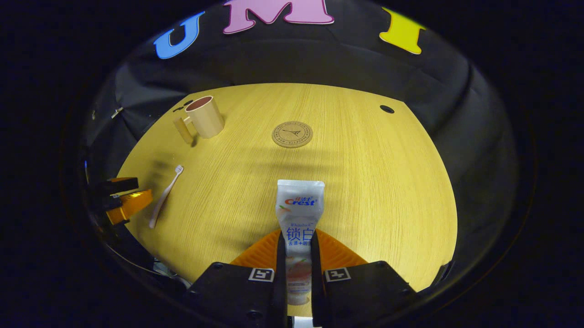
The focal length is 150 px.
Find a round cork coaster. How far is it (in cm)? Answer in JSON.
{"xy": [292, 134], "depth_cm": 32.5}
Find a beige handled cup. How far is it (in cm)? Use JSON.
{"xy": [205, 117], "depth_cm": 28.3}
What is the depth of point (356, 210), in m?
0.214
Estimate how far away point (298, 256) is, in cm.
10.8
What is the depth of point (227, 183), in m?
0.254
